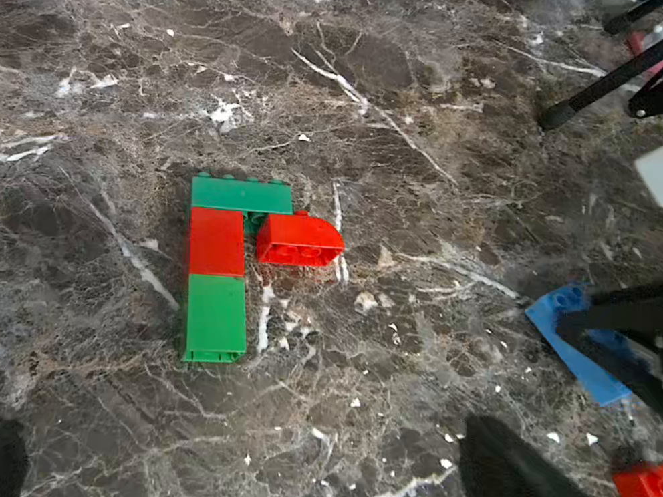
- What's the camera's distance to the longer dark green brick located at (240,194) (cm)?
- Approximately 26.9 centimeters.
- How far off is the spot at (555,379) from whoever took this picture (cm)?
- Somewhere near 35.3 centimeters.
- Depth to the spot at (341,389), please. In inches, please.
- 11.3 inches, roughly.
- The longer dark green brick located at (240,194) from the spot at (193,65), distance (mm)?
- Around 129 millimeters, point to point.
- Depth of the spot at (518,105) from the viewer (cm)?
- I'd estimate 45.6 centimeters.
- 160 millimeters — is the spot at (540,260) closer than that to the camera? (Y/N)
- N
